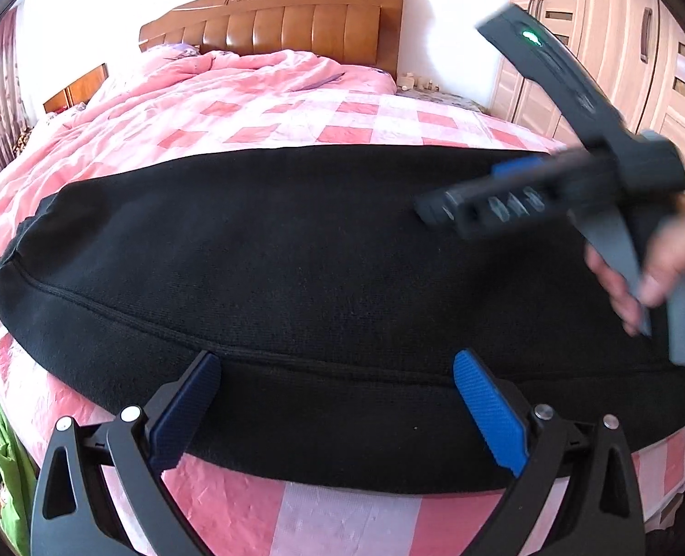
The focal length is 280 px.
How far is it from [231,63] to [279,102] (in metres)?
0.971

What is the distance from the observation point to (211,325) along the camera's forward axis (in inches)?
4.84

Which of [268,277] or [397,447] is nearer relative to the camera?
[397,447]

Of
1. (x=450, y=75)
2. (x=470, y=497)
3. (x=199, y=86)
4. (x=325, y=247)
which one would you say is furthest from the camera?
(x=450, y=75)

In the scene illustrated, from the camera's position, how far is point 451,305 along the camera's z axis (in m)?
0.136

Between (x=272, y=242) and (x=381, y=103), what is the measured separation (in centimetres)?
33.8

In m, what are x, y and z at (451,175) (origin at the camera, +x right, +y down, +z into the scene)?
(0.088, -0.083, 0.206)

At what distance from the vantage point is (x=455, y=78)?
127.7 cm

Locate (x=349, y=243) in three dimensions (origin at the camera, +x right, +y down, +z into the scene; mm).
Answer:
(4, -20, 161)

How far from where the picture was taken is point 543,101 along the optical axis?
78.1 centimetres

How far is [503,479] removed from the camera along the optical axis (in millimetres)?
83

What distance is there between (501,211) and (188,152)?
1.035ft

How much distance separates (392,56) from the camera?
1.185 m

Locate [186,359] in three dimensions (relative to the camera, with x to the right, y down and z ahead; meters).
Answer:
(-0.071, 0.037, 0.111)

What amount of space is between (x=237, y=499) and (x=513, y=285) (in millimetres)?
180

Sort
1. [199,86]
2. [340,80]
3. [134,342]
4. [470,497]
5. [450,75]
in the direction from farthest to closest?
1. [450,75]
2. [340,80]
3. [199,86]
4. [134,342]
5. [470,497]

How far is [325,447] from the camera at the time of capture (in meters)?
0.094

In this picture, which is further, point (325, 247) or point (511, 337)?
point (325, 247)

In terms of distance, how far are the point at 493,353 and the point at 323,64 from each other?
1.222 meters

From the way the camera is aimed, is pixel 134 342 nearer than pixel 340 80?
Yes

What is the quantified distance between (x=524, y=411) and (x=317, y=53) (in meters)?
1.654

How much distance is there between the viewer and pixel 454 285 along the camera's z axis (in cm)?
14.4

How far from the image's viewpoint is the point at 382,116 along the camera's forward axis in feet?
1.077
